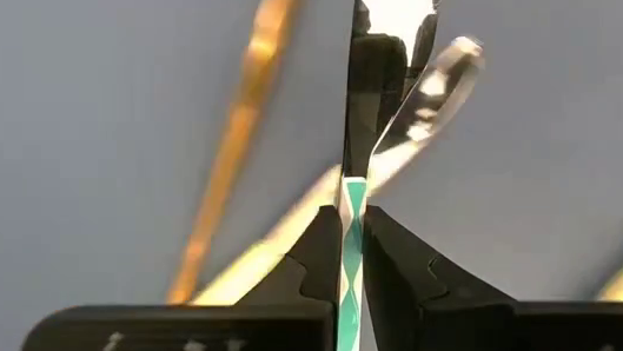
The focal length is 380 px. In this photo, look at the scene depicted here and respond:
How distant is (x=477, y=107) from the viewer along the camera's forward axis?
0.133 m

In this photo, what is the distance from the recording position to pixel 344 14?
0.433ft

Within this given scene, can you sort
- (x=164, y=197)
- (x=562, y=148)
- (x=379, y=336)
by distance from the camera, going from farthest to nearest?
(x=164, y=197), (x=562, y=148), (x=379, y=336)

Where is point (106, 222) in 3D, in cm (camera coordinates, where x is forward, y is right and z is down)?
(18.7, -9.9, 2.2)

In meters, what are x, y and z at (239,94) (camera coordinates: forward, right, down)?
(0.150, -0.028, -0.032)

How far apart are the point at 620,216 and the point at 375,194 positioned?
89mm

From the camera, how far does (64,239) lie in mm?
197

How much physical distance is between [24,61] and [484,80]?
0.189 meters

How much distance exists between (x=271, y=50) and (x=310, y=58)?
1.5 cm

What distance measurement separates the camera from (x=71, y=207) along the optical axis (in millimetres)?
189

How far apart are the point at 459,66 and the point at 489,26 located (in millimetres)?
15

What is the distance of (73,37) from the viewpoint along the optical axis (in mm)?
157

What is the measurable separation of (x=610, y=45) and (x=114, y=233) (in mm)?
216

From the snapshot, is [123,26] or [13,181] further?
[13,181]

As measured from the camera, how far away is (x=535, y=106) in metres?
0.129

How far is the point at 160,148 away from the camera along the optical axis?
0.167m

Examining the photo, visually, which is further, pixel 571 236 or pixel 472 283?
pixel 571 236

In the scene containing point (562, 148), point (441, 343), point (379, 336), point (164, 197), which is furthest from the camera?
point (164, 197)

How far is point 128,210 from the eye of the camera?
182mm

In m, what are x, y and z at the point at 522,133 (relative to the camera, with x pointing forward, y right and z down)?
(0.133, 0.075, -0.015)

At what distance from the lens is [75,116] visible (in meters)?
0.170

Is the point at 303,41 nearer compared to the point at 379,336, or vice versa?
the point at 379,336

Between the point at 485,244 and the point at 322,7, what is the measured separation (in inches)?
4.31
